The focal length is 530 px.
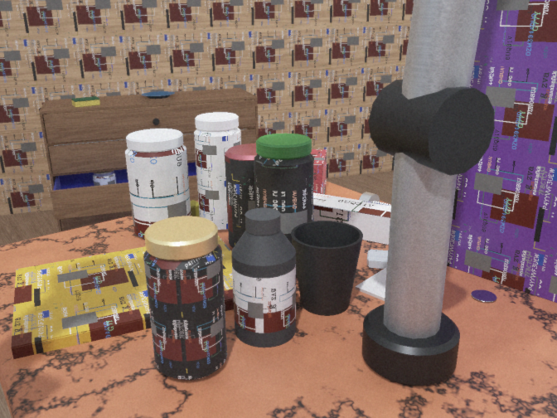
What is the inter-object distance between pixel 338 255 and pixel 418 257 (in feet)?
0.330

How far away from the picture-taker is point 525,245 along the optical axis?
0.537 m

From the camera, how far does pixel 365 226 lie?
0.668 m

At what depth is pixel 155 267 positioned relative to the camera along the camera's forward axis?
384mm

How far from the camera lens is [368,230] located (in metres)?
0.668

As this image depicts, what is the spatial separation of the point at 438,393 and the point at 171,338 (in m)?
0.207

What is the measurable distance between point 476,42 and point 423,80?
0.041 m

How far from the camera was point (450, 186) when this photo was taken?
0.376 m

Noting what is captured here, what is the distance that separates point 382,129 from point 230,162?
262 millimetres

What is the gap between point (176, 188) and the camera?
65.8cm

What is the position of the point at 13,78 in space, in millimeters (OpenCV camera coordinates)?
(-1274, -629, 2502)

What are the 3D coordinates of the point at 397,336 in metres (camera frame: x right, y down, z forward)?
(0.092, 0.099, 0.417)

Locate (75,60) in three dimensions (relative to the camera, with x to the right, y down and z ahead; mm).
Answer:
(-998, -730, 2563)

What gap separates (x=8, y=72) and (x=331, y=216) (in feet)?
7.714

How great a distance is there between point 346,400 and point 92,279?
11.89 inches

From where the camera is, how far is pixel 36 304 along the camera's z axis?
0.508 m

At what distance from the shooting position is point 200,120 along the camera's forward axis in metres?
0.656

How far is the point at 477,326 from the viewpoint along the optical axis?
0.493 metres
